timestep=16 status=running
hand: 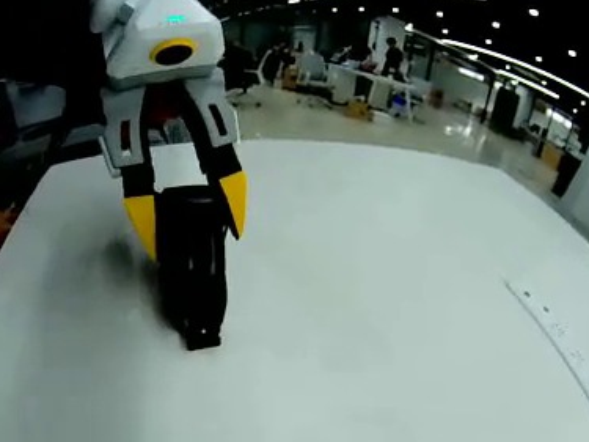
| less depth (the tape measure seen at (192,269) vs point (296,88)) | the tape measure seen at (192,269) |
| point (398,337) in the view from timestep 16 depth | 23.4 cm |
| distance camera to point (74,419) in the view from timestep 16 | 13.6 cm |
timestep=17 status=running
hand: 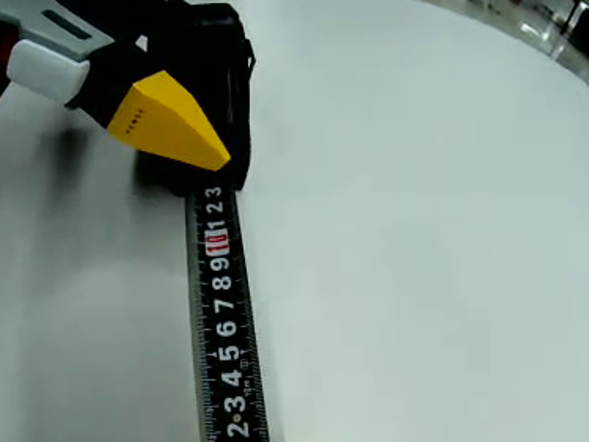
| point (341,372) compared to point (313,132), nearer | point (341,372) |
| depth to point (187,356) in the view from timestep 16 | 19.2 cm |
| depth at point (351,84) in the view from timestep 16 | 433.0 cm |
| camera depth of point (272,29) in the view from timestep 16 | 456.5 cm |
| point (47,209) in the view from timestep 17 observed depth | 15.1 cm |
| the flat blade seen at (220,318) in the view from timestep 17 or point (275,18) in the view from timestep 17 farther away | point (275,18) in the view from timestep 17 |
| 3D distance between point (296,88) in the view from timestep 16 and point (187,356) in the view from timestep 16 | 502.2 cm |
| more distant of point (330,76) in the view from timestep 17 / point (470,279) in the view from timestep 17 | point (330,76) in the view from timestep 17 |
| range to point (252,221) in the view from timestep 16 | 33.2 cm |
